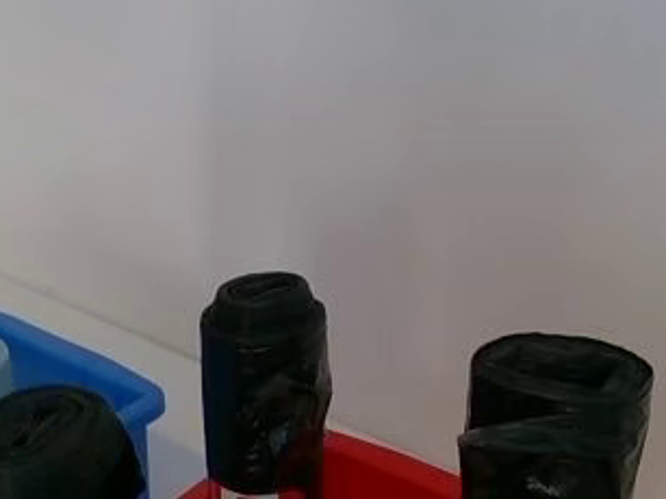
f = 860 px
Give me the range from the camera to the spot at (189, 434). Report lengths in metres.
It's roughly 0.479 m from the lens.
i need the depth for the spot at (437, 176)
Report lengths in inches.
Depth: 16.0 in.
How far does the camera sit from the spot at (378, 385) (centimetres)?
Depth: 46.4 cm.
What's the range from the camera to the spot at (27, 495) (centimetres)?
I'd estimate 17.4 cm.
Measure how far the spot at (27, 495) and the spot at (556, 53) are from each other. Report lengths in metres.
My estimate is 0.275 m.
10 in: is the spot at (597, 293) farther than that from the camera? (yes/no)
Yes.
